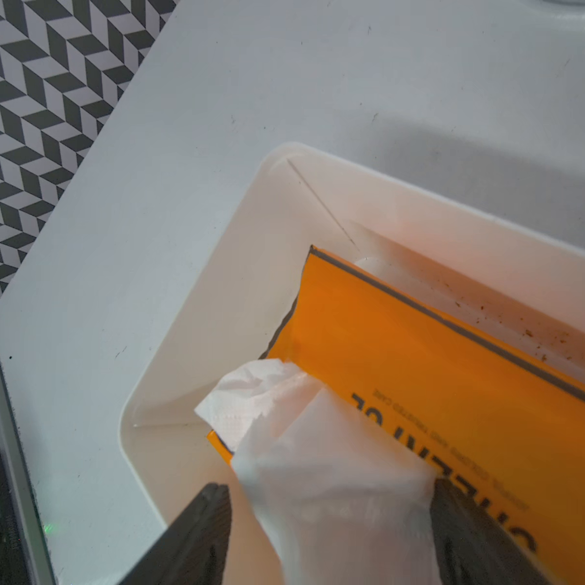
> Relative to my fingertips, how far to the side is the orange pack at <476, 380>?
Roughly 4.8 cm right for the orange pack at <476, 380>.
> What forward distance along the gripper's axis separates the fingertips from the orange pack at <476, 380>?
Approximately 1.3 cm.
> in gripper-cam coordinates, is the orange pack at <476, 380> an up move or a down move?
That's a move up.
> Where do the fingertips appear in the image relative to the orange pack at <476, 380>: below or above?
The fingertips appear below the orange pack at <476, 380> in the image.
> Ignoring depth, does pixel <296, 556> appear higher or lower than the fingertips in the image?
Pixel <296, 556> is lower in the image.
